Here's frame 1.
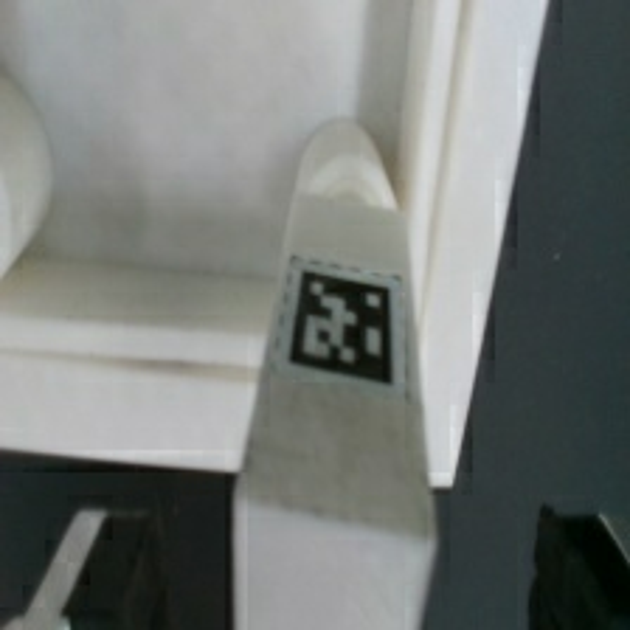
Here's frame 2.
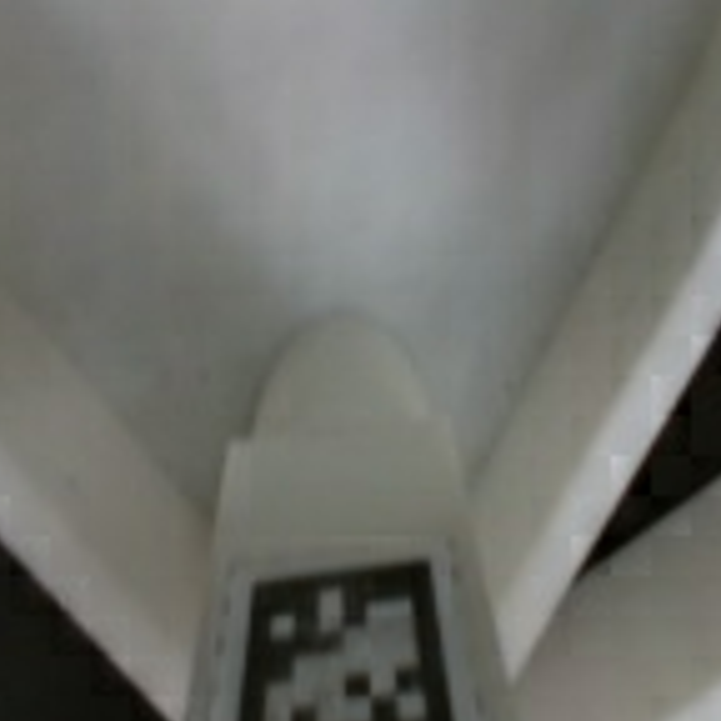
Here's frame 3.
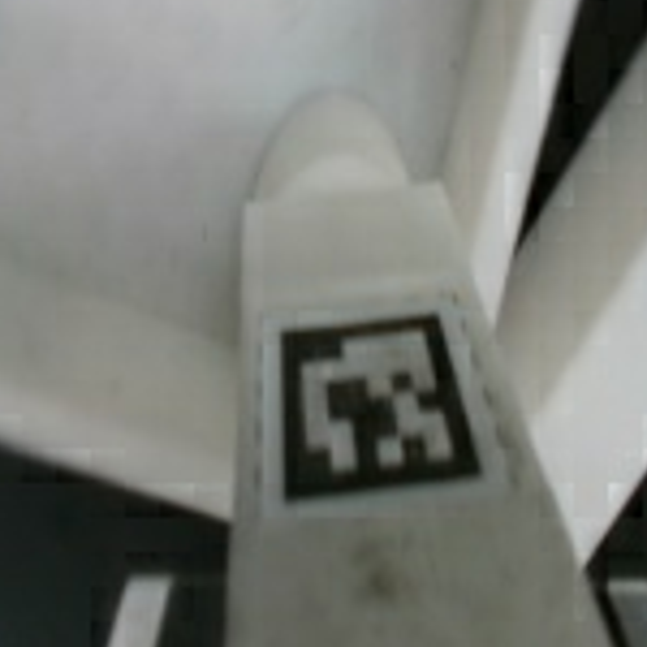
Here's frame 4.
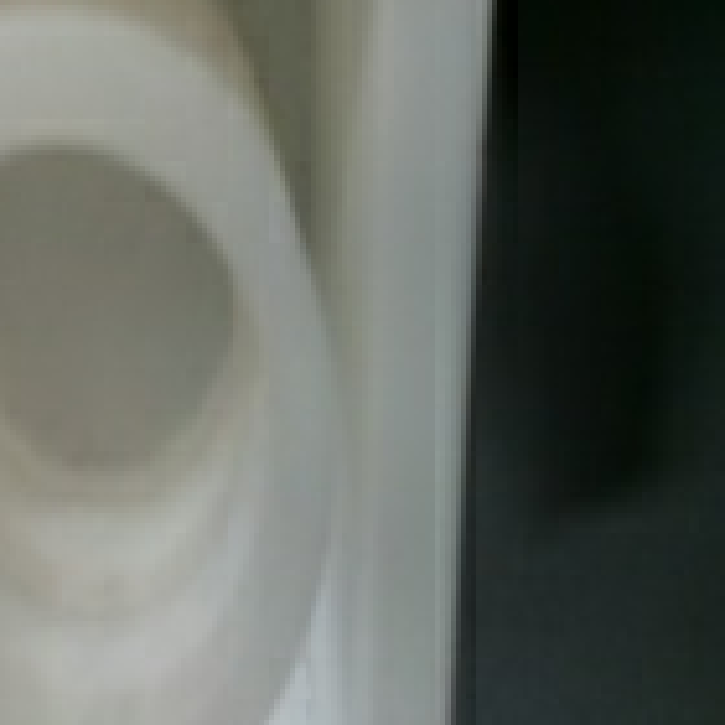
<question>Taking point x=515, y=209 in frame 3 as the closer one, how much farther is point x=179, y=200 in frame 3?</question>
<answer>24 millimeters</answer>
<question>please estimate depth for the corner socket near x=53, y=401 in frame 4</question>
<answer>78 millimeters</answer>
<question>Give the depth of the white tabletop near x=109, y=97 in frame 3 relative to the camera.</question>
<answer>127 millimeters</answer>
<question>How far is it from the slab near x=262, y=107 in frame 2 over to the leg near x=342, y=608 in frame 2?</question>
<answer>57 millimeters</answer>
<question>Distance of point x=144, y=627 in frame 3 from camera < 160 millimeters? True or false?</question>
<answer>true</answer>
